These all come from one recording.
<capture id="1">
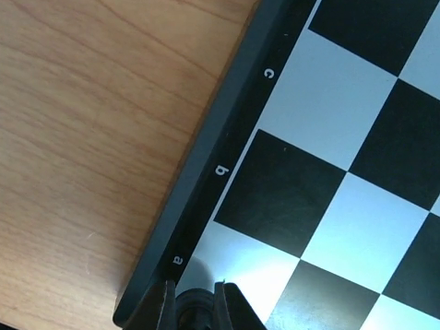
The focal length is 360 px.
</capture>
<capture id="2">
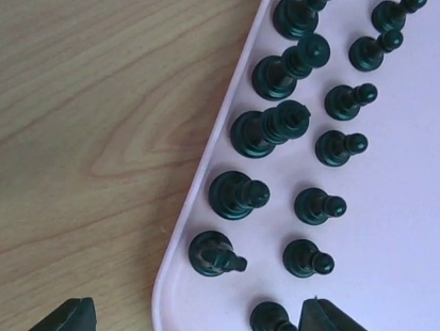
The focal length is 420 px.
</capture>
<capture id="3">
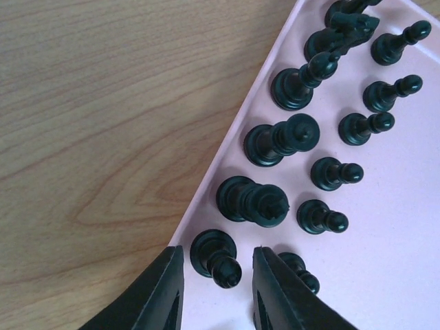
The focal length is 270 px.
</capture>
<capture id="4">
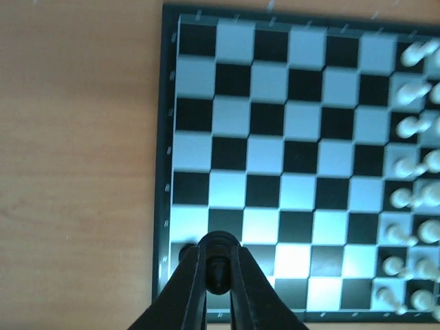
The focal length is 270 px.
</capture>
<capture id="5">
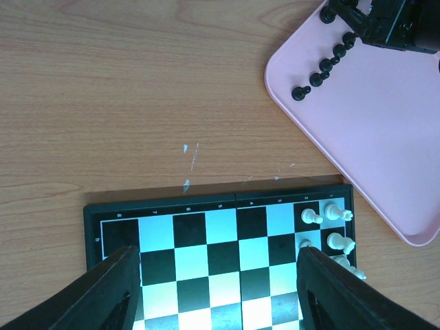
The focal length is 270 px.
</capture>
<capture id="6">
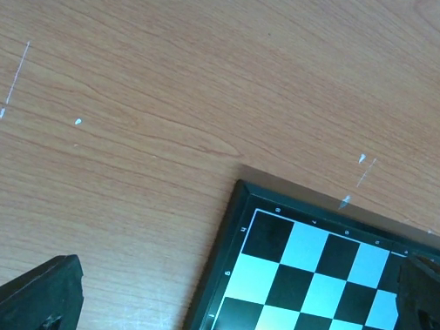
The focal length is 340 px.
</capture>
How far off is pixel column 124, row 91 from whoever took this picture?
21.6 centimeters

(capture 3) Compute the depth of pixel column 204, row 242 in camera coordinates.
10.8 centimeters

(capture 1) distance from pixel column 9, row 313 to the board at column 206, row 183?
8.8 centimeters

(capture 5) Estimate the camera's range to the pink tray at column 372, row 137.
32.9 centimeters

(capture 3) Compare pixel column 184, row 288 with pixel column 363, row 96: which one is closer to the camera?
pixel column 184, row 288

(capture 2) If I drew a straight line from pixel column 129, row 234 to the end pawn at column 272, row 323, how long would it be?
6.5 centimeters

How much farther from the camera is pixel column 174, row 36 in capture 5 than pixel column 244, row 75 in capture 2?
9.7 centimeters

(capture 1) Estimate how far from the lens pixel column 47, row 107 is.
11.6 centimeters

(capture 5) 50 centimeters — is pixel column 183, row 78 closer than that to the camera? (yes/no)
yes

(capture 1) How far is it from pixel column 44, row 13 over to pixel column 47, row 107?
3.0 centimeters

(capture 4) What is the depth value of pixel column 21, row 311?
24.5 centimeters

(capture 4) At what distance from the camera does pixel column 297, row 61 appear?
23.2 centimeters

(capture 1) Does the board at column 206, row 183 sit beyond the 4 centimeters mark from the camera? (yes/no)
yes

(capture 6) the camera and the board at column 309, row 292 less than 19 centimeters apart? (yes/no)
no

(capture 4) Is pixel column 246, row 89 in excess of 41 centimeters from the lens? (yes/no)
no

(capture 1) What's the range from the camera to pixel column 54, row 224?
12.1 centimeters

